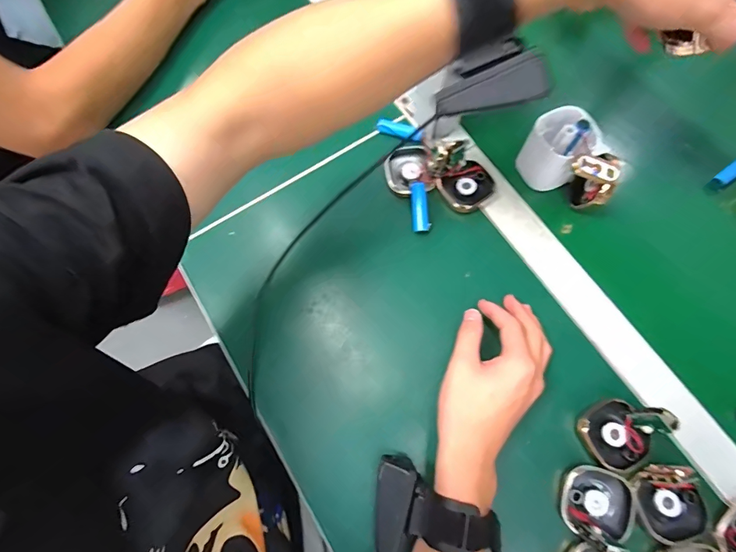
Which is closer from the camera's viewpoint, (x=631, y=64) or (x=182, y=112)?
(x=182, y=112)

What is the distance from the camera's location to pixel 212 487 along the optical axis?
311 mm

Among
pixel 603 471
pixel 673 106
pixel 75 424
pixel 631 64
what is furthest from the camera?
pixel 673 106

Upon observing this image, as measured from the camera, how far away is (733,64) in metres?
0.699

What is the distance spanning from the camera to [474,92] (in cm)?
25.9

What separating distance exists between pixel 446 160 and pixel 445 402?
0.239 m

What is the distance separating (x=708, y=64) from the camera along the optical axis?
0.722 m

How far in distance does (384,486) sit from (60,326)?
0.246 m

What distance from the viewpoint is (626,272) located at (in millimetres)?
843

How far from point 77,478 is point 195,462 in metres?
0.081

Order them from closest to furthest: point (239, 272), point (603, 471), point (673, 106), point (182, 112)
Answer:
point (182, 112) → point (603, 471) → point (239, 272) → point (673, 106)

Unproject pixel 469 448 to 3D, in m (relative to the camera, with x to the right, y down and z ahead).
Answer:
(0.076, 0.129, 0.303)

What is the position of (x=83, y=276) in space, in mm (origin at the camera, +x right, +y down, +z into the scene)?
(-129, 0, 185)

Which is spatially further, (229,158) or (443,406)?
(443,406)

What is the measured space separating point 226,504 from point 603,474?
31.5cm

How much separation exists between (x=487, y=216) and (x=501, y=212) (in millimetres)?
15

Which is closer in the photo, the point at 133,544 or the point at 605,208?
the point at 133,544

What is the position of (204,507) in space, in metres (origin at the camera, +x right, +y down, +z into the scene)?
(-0.123, 0.175, 0.307)

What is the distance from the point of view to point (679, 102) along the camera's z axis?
77.3 centimetres

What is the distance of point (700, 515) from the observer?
328 mm

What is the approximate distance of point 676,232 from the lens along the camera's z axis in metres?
0.793

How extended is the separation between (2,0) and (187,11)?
0.610 metres

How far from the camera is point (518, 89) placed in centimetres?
25.2
